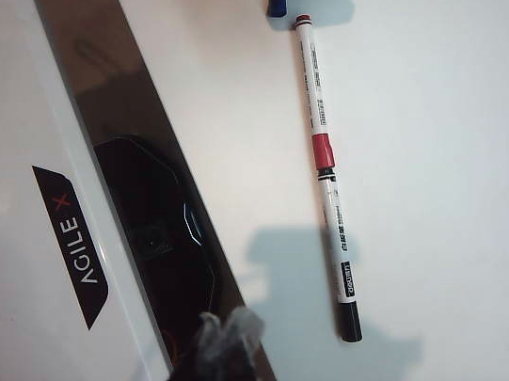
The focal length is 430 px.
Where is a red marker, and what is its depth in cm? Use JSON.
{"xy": [321, 146], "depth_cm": 38.1}
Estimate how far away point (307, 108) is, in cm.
39.9
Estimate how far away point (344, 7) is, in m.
0.415
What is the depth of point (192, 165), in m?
0.389
